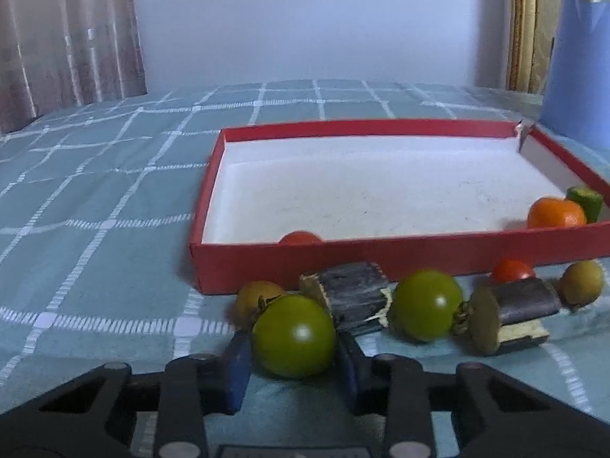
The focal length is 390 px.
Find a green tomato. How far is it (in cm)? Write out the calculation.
Pixel: (293, 335)
Edge pixels: (293, 294), (293, 377)
Apparent size = 377 - 294 = 83 px
Real size ≈ 3.4 cm
Distance from the camera = focal length * real size / apparent size = 390 * 3.4 / 83 = 16.0 cm
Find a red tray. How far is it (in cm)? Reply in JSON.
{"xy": [372, 173], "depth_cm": 32.3}
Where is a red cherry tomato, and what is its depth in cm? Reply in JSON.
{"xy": [510, 270], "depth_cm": 18.6}
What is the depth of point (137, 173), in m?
0.350
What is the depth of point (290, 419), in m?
0.143
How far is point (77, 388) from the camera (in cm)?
7.9
